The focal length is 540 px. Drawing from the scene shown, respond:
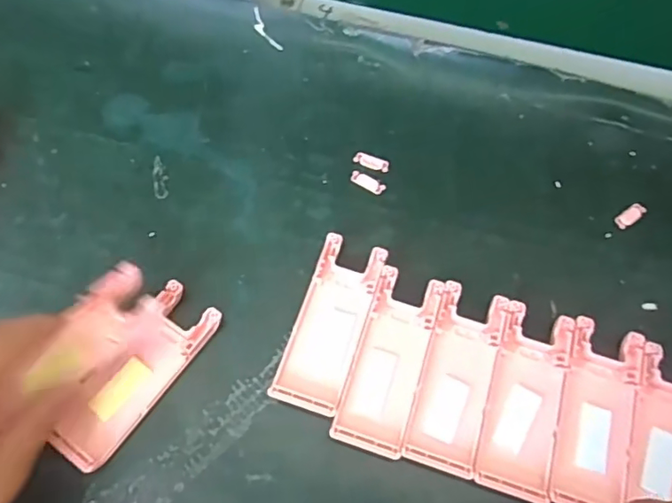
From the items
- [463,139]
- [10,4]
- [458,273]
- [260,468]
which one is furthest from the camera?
[10,4]

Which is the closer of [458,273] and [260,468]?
[260,468]

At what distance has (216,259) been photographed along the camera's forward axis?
0.34m

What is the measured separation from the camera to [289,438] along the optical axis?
0.980 ft

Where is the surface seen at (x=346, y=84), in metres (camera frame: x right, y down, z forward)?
(0.007, -0.122, 0.398)

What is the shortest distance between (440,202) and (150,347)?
20.4 cm

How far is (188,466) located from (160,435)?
23 millimetres

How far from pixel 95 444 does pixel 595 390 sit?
0.28 meters

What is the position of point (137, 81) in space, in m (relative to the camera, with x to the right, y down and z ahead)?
(-0.147, -0.126, 0.403)

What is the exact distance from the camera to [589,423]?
30.3 cm

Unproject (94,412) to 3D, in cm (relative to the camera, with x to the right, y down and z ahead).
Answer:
(-13.2, 8.8, 29.7)

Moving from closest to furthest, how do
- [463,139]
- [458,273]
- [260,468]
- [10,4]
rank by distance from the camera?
[260,468] → [458,273] → [463,139] → [10,4]

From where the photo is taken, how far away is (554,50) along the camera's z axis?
43.9 cm

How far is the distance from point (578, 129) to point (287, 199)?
21.0 cm

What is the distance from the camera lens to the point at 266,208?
14.14 inches

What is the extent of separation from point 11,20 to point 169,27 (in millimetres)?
125

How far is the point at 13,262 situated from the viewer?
33.8cm

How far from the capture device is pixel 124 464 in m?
0.29

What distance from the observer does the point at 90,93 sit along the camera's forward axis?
1.312 feet

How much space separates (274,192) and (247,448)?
0.16 metres

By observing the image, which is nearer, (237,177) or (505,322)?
(505,322)

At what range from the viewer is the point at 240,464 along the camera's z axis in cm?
29.3

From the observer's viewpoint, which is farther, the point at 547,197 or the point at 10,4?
the point at 10,4
